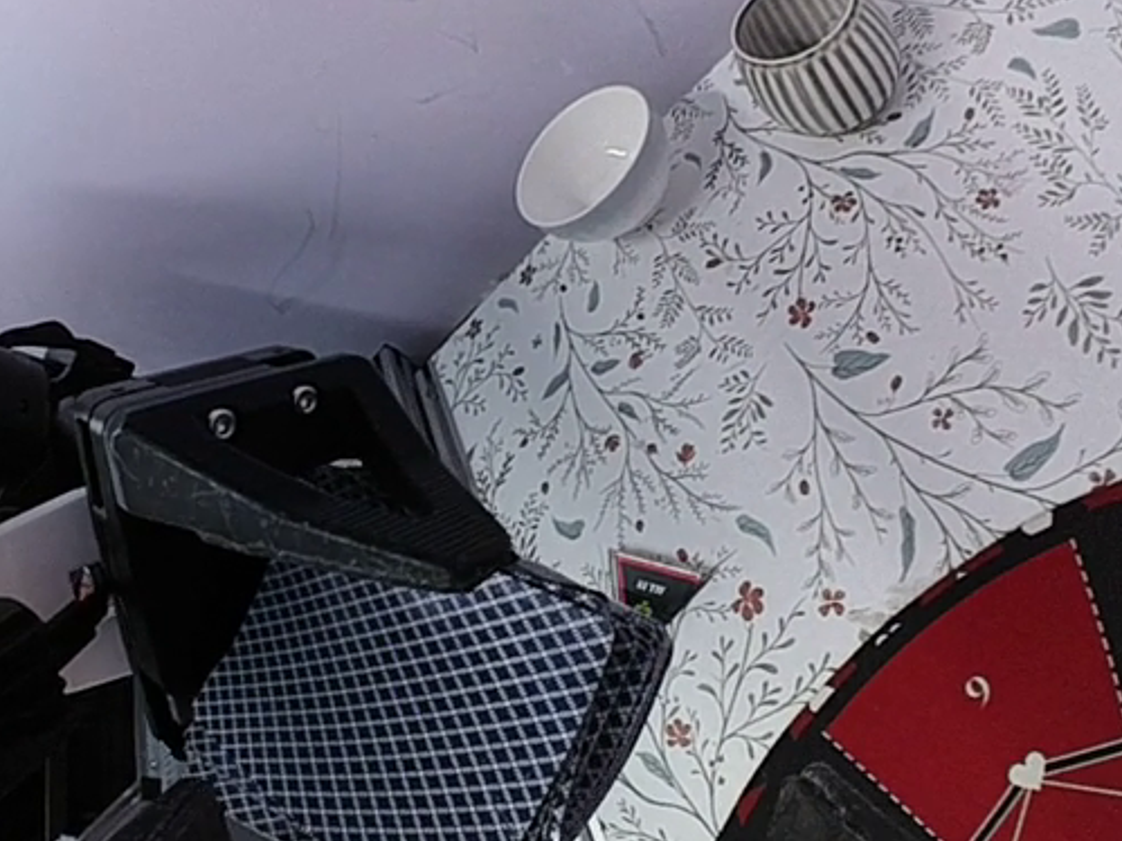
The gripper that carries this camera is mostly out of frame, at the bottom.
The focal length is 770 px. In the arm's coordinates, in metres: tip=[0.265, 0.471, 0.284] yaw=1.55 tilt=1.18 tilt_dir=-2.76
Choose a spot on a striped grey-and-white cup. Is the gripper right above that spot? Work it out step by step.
Striped grey-and-white cup: at (819, 59)
Where the gripper would land: (945, 796)
Error right in the picture ≈ 0.072 m, ignoring height (the point only appears left of the landing spot because of the viewpoint)
Error up in the picture ≈ 0.361 m
Picture right, in the arm's axes = (cos(yaw), sin(yaw)) = (cos(1.55), sin(1.55)) = (0.021, 1.000)
Picture up, in the arm's axes = (-sin(yaw), cos(yaw)) = (-1.000, 0.021)
Move = error right × picture right + error up × picture up = 0.072 × (0.021, 1.000) + 0.361 × (-1.000, 0.021) = (-0.359, 0.080) m
New position = tip + move = (0.265, 0.471) + (-0.359, 0.080) = (-0.094, 0.551) m
Distance to move = √((-0.359)² + 0.080²) = 0.368 m
Lined up (within 0.02 m)? 0.368 ≥ 0.02, so no
